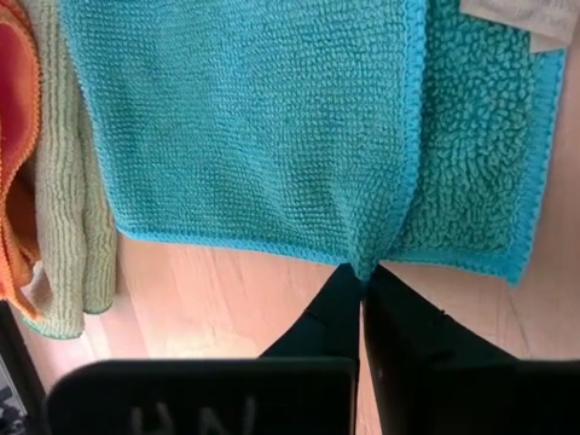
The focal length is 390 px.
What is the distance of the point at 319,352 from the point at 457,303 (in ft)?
0.182

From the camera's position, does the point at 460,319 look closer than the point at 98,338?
Yes

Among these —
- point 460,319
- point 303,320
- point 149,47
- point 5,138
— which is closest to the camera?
point 303,320

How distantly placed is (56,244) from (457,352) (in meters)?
0.186

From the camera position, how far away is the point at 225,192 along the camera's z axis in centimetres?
13.2

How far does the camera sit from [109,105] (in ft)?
0.453

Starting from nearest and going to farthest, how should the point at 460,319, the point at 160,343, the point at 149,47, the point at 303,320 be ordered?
the point at 303,320 < the point at 460,319 < the point at 149,47 < the point at 160,343

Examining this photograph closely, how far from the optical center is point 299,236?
0.394 feet

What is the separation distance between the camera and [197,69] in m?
0.124

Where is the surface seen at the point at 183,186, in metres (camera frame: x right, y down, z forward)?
(-0.037, -0.011, 0.139)

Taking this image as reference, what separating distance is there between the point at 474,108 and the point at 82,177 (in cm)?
16.3

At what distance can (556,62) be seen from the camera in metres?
0.071

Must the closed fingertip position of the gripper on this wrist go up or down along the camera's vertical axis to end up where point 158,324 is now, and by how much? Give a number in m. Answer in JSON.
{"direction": "down", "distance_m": 0.036}

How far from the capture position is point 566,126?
0.073m

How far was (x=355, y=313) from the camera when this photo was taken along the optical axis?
0.077 meters

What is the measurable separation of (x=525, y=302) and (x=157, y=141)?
122 millimetres

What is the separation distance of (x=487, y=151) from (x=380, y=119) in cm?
2.6

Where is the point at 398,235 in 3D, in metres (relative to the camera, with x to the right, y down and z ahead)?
(0.029, 0.005, 0.102)

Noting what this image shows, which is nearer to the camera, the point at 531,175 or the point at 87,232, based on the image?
the point at 531,175

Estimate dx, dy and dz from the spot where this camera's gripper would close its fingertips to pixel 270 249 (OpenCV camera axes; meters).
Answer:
(-0.026, -0.010, 0.020)

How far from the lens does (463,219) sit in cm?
9.2

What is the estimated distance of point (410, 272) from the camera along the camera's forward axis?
0.107 meters

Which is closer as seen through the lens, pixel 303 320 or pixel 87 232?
pixel 303 320

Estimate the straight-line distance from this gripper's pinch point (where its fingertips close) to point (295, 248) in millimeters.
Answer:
25

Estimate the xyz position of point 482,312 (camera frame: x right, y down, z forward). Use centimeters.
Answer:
(5.0, 2.4, 9.6)

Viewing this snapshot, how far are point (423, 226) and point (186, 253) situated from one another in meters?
0.110

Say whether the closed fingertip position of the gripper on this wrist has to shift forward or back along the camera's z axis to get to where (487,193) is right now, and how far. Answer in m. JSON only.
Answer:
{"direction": "back", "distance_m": 0.021}
